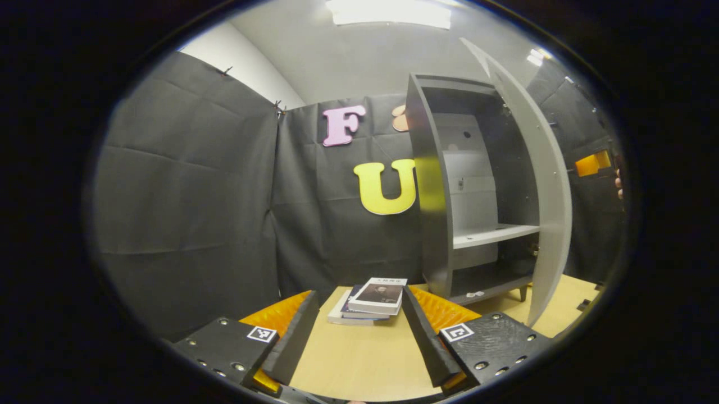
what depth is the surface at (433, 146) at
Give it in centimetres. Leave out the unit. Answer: 44.9
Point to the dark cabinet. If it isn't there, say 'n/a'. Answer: (429, 185)
